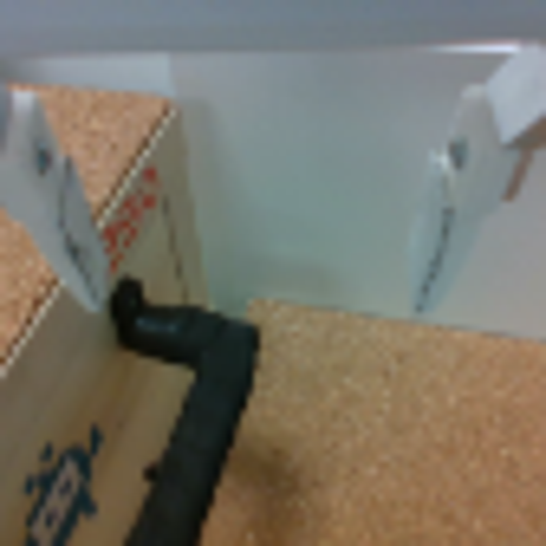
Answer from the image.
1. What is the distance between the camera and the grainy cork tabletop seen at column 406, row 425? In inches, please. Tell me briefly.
Estimated at 19 inches.
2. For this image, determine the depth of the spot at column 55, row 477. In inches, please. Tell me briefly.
Depth: 13 inches.
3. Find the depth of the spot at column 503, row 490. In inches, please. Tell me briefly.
18 inches.
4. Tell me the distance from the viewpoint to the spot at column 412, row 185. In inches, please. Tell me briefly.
Approximately 19 inches.
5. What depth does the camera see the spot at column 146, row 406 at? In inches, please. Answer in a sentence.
The spot at column 146, row 406 sits about 16 inches away.
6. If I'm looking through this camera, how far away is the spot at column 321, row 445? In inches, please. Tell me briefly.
Approximately 19 inches.
